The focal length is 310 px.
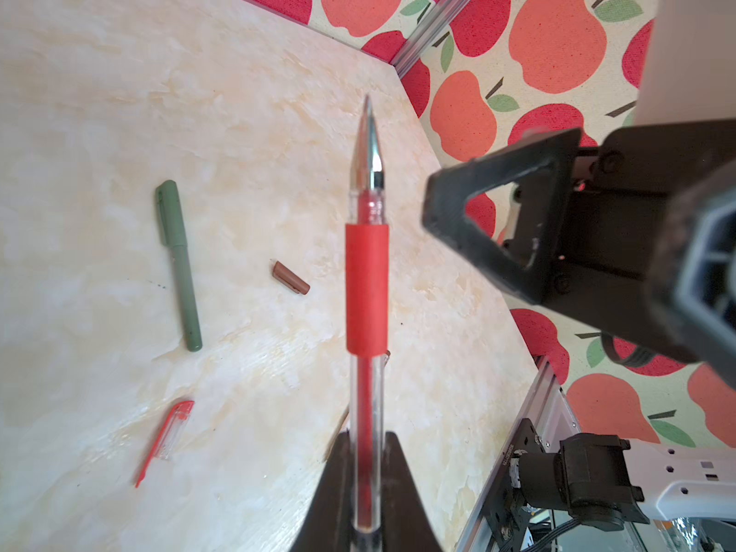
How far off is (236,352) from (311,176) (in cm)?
23.0

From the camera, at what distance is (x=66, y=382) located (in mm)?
190

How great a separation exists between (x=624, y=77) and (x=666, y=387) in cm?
52.9

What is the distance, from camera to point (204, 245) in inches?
10.86

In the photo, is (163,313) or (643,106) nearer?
(643,106)

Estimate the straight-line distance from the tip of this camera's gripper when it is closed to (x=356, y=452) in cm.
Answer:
2.5

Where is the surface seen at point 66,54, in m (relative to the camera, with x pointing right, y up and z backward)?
(-0.252, 0.173, -0.253)

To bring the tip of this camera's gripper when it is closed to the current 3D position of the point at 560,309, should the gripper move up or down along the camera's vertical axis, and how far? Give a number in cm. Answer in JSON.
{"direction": "up", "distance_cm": 3.6}

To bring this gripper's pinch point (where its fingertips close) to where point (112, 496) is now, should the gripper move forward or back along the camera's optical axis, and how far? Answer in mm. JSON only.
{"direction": "forward", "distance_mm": 91}

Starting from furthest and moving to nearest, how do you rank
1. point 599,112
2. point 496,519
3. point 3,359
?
point 599,112 → point 496,519 → point 3,359

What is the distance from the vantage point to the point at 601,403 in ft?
2.156

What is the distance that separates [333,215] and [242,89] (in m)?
0.178

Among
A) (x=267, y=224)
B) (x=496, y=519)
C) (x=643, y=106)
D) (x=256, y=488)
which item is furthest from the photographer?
(x=496, y=519)

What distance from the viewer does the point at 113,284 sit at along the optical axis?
222 mm

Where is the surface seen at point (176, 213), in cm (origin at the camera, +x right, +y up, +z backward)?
(-16.1, 5.0, -25.8)

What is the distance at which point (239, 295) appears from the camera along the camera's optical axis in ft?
0.924

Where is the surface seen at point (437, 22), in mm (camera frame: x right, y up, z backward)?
(155, 528, -677)

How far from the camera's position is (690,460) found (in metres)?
0.341

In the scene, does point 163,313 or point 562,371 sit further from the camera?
point 562,371

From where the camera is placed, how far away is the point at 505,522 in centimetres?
40.1

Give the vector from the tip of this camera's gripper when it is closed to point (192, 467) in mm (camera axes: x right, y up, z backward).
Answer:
(-122, -76, -121)

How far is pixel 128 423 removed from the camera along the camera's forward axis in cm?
20.3

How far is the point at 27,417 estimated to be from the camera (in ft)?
0.575

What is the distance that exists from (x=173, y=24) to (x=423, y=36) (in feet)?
1.848

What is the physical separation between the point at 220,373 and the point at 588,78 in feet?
2.375

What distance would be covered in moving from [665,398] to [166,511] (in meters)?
0.794
